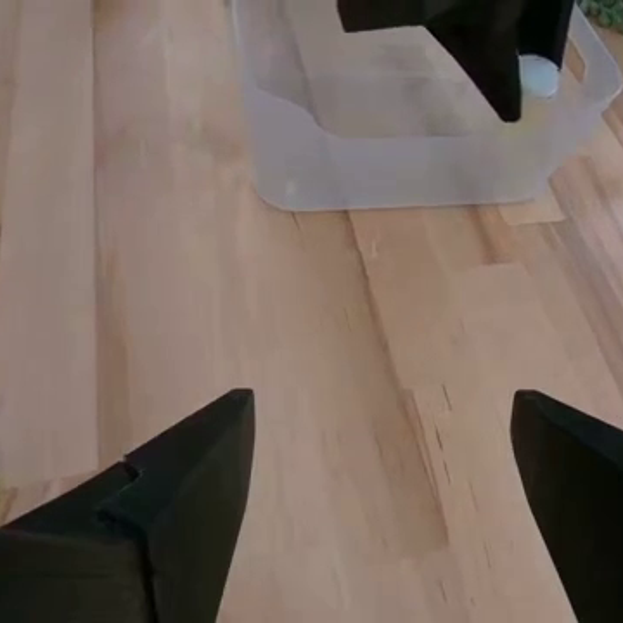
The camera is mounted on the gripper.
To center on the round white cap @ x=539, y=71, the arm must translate right.
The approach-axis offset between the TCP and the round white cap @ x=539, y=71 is 0.240 m.
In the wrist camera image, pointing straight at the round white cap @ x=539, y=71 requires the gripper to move up.
